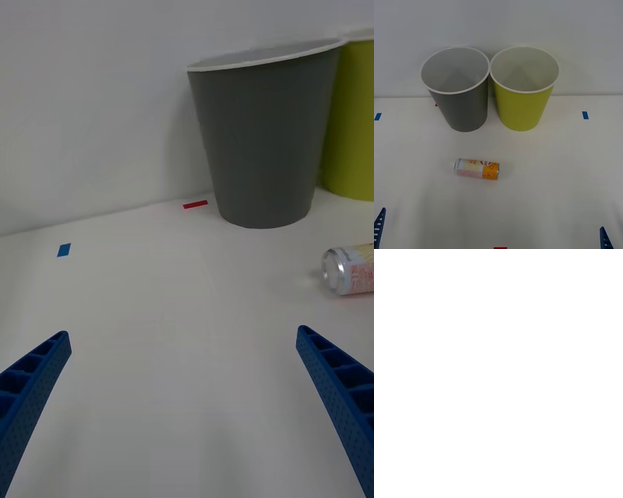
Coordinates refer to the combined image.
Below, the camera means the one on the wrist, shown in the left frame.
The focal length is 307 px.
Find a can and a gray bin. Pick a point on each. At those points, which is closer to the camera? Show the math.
Can: at (353, 269), depth ~ 31.6 cm
Gray bin: at (264, 140), depth ~ 38.6 cm
Depths: 31.6 < 38.6
Closer: can
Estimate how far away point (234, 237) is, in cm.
47.1
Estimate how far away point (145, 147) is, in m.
0.540
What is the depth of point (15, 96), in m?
0.465
